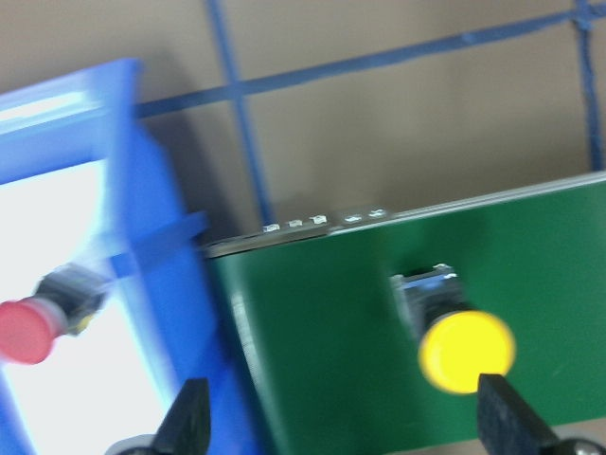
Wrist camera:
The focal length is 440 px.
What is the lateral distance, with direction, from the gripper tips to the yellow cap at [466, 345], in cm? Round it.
Right 7 centimetres.
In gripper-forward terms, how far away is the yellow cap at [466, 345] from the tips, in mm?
Approximately 64 millimetres.
